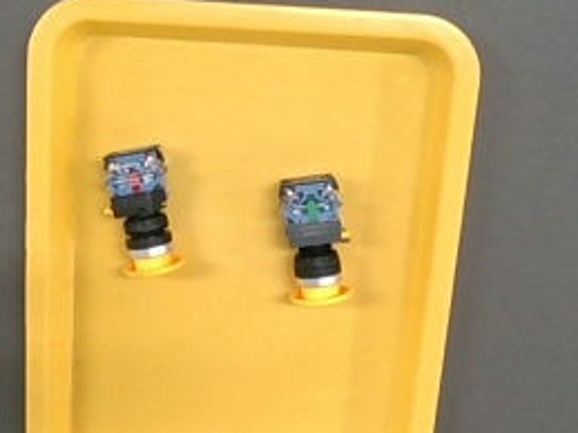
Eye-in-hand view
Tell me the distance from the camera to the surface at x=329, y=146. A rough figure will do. 550mm.
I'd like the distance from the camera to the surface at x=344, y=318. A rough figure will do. 575mm.
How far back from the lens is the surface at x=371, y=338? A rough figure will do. 579mm.
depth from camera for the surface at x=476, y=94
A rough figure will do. 521mm.
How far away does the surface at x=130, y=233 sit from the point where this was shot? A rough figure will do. 526mm.
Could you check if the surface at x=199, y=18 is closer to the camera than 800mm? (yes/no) Yes.
